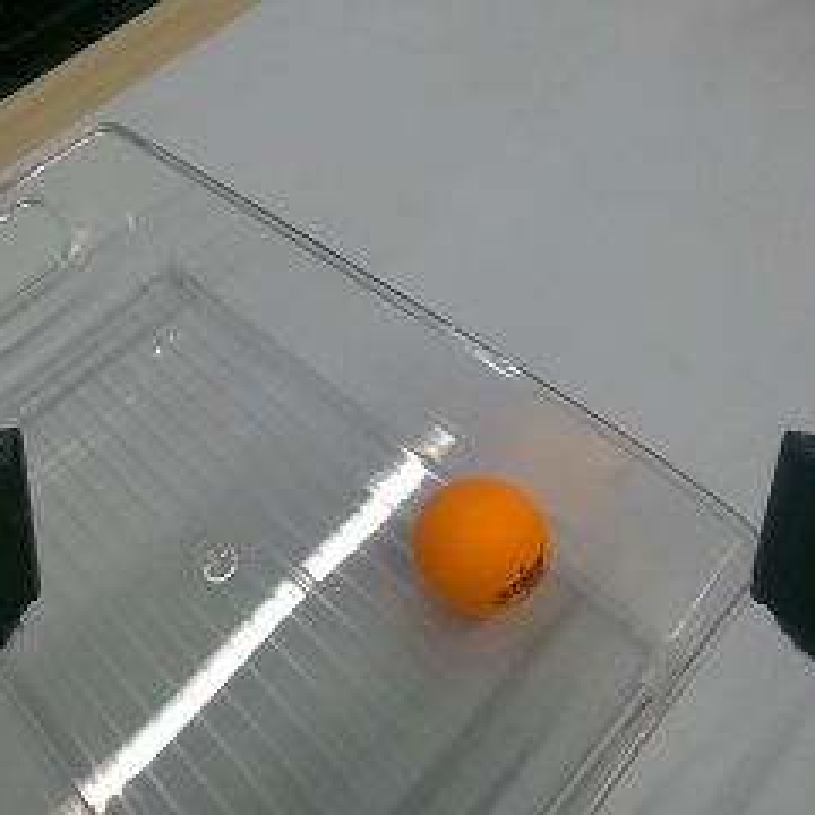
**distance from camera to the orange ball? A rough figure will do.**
The depth of the orange ball is 21 cm.

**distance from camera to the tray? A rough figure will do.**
The depth of the tray is 24 cm.

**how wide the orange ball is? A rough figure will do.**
The orange ball is approximately 4 cm in width.

